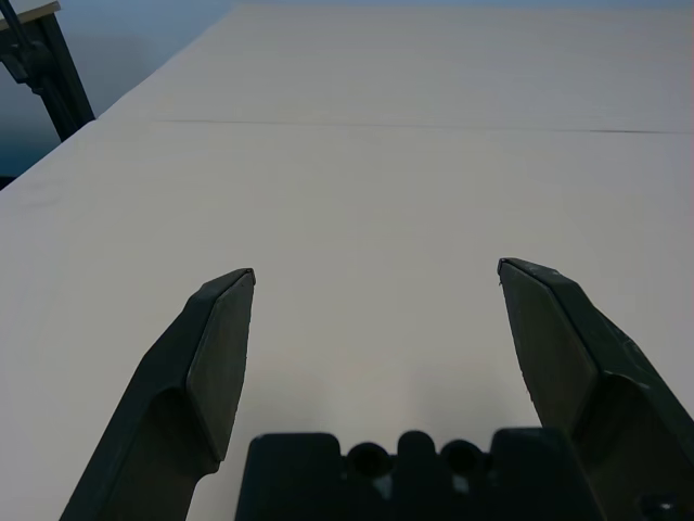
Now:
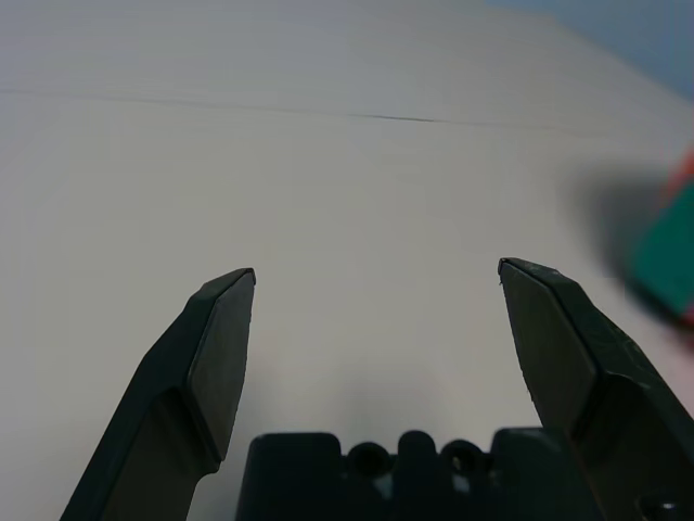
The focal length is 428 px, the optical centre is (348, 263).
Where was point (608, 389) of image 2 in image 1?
on the gripper
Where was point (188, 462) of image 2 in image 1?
on the gripper
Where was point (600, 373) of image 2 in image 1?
on the gripper
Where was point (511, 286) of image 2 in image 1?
on the gripper
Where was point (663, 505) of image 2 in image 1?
on the gripper
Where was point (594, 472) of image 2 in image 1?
on the gripper
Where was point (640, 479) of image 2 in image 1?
on the gripper
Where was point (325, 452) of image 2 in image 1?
on the gripper
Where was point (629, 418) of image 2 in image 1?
on the gripper
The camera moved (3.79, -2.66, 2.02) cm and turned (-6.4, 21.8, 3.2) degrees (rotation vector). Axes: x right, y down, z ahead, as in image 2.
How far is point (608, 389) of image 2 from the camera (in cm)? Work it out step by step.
Match in image 1: it moves with the camera, so can't triangulate
Depth by eye ≈ 7.4 cm
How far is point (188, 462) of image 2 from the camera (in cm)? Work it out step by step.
Match in image 1: it moves with the camera, so can't triangulate
Depth by eye ≈ 8.2 cm
